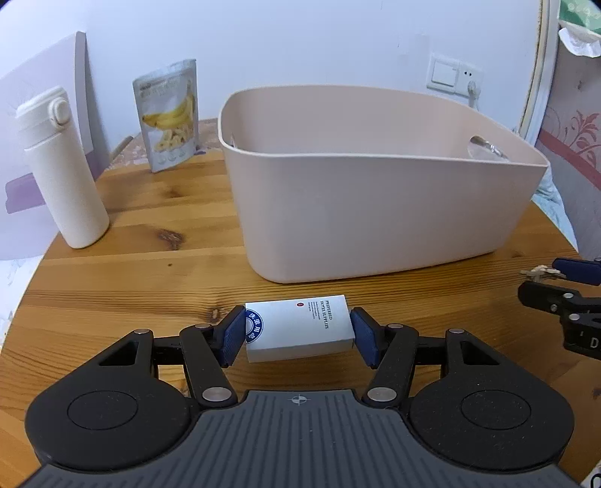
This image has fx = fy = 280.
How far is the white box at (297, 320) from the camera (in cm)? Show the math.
Real span ≈ 3.1 cm
Edge pixels: (296, 299), (301, 357)
Span in pixels = √((301 - 296)² + (357 - 299)²) = 58 px
Distance from the camera = focal length · real span / span in pixels = 280 · 3.1 / 58 = 15.0 cm
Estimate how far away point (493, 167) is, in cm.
14.6
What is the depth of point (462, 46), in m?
0.466
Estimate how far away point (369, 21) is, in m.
0.437
